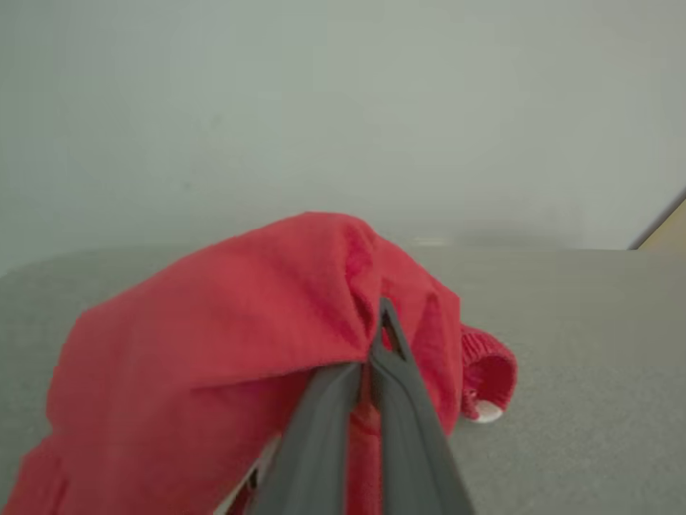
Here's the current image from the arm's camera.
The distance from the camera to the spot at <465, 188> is 57 cm.
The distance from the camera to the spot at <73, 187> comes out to 41 cm.
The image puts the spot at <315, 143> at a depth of 45 cm.
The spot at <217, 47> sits 36 cm from the camera.
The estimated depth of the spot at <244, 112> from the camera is 41 cm.
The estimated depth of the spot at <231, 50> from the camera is 37 cm.
